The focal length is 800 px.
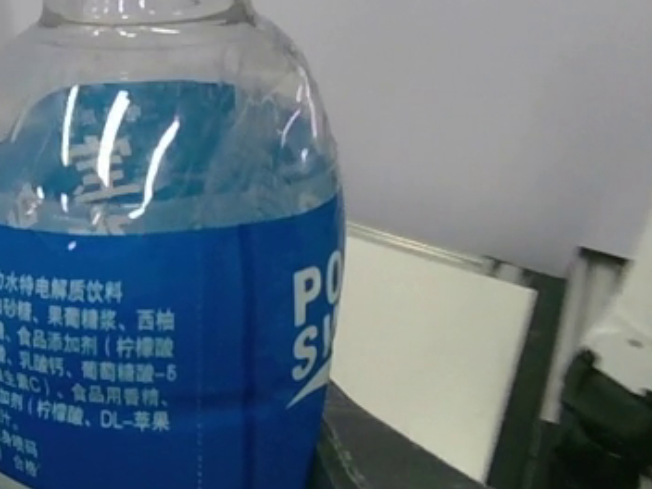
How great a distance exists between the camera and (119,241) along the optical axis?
7.5 centimetres

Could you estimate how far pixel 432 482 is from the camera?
0.085 m

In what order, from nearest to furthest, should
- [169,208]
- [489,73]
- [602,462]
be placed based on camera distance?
[169,208] → [602,462] → [489,73]

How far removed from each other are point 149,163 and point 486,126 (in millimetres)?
834

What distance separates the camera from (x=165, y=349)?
0.078m

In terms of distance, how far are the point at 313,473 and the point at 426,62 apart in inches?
31.72

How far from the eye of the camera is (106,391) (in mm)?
79

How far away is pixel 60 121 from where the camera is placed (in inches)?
3.08

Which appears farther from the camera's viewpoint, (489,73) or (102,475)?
(489,73)

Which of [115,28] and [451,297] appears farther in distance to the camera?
[451,297]

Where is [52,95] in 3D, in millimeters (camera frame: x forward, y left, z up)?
(80, 28, 16)

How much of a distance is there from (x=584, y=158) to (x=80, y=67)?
83.9 cm

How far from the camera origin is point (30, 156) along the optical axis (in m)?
0.077

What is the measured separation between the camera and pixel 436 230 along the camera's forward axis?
38.23 inches

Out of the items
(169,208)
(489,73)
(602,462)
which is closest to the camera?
(169,208)

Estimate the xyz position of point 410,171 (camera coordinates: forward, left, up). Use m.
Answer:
(0.942, -0.091, 0.083)

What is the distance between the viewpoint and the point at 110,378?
0.257 feet

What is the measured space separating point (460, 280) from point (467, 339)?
0.295 ft

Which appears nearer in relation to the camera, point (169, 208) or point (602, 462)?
point (169, 208)

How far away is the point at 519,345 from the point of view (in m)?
0.818

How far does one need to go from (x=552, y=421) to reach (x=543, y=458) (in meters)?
0.049

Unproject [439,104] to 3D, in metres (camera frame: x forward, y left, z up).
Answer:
(0.885, -0.116, 0.147)
